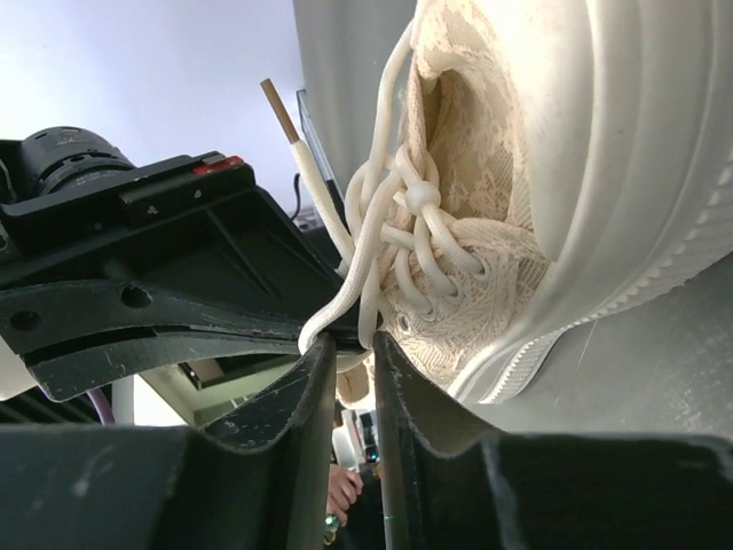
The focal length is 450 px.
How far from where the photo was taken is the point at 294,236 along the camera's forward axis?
0.175 m

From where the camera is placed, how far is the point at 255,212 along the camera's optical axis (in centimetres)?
18.4

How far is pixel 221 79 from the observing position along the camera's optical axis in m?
0.706

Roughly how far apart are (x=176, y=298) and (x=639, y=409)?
6.17 inches

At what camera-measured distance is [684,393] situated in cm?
12.6

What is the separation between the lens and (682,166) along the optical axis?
2.76 inches

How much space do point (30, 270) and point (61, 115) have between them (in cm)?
68.6

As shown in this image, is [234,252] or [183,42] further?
[183,42]

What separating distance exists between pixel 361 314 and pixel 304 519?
84mm

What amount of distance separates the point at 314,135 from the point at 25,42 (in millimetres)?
397

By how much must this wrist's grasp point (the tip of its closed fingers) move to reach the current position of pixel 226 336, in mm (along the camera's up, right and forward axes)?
(0, -46, 9)

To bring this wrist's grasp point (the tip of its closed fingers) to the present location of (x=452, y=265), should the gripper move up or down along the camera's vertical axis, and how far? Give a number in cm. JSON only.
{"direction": "up", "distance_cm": 2.4}

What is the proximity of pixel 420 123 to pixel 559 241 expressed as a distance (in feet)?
0.189

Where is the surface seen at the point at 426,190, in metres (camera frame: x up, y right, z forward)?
(0.024, 0.016, 0.120)

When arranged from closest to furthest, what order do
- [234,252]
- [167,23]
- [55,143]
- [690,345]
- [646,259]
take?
1. [646,259]
2. [690,345]
3. [234,252]
4. [55,143]
5. [167,23]

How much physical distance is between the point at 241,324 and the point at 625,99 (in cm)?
12.6

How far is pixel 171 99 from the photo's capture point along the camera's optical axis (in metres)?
0.706

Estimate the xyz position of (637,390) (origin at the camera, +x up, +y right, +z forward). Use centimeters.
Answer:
(-3.6, 8.9, 14.5)

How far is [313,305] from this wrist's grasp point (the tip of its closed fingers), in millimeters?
19

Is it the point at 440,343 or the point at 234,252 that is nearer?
the point at 440,343

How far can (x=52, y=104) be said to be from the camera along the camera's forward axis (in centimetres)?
65.6

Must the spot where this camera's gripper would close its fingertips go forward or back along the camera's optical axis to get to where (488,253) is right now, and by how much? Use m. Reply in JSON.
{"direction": "back", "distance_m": 0.040}

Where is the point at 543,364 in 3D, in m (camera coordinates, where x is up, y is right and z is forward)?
(-0.039, 0.080, 0.201)

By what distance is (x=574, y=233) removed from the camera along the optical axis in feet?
0.278

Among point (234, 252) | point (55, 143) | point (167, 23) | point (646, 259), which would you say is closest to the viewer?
point (646, 259)

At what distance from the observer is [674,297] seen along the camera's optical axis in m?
0.121

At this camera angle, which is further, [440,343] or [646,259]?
[440,343]
